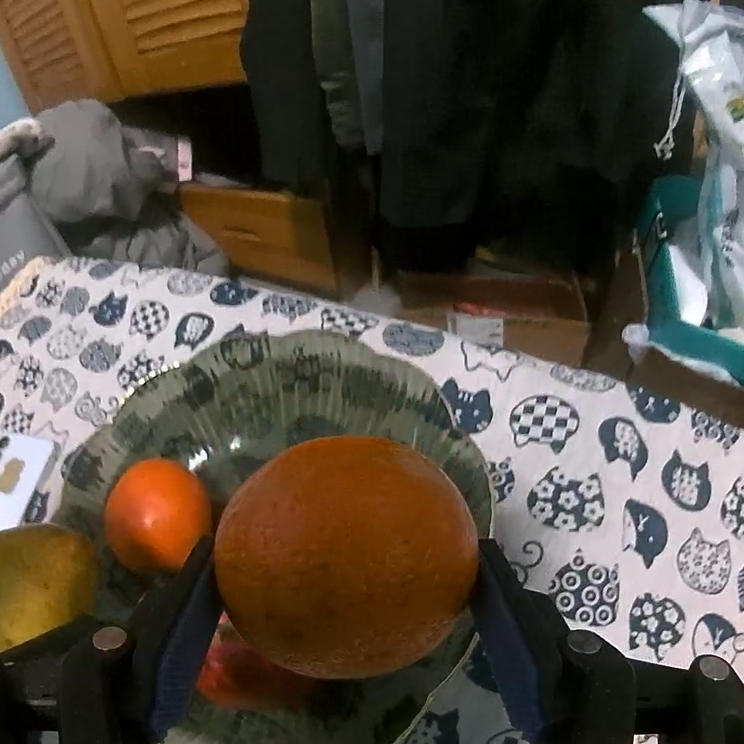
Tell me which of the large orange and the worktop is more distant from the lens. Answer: the worktop
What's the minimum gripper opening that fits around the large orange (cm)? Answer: about 5.8 centimeters
